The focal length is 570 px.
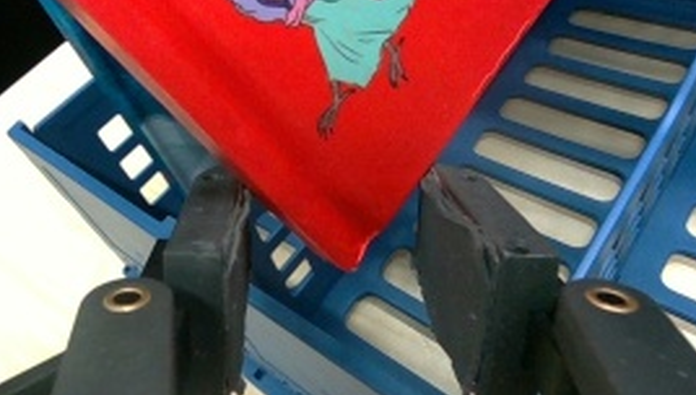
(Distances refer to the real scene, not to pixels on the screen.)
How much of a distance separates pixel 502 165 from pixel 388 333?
87 mm

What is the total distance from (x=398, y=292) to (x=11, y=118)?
0.277 meters

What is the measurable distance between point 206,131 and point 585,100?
22.9cm

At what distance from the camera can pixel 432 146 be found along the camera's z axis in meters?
0.090

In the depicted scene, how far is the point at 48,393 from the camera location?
64mm

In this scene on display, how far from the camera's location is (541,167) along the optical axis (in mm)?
243

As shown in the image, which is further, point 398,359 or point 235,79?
point 398,359

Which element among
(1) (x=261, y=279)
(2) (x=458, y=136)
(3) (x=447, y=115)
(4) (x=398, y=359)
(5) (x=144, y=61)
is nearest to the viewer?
(5) (x=144, y=61)

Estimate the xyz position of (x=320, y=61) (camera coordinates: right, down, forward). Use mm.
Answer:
(-4, -19, 78)

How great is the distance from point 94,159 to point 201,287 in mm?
157

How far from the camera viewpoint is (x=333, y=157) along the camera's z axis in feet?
0.271

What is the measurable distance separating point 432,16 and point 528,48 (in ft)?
0.717

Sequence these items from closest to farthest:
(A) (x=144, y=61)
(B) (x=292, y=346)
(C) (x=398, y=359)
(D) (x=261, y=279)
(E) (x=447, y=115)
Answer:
(A) (x=144, y=61), (E) (x=447, y=115), (B) (x=292, y=346), (D) (x=261, y=279), (C) (x=398, y=359)

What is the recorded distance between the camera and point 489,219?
82 mm

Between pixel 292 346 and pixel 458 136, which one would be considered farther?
pixel 458 136

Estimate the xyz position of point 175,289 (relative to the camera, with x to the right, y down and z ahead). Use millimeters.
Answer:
(-22, 12, 70)

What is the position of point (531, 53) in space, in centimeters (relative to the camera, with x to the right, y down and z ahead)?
(8.8, -7.1, 28.2)

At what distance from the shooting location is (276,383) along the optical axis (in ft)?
0.664

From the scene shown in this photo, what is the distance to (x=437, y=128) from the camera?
89 millimetres

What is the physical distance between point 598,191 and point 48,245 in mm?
250

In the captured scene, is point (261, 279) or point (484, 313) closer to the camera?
point (484, 313)

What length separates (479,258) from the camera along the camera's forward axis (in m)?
0.077

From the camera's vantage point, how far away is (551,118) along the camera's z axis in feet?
0.848
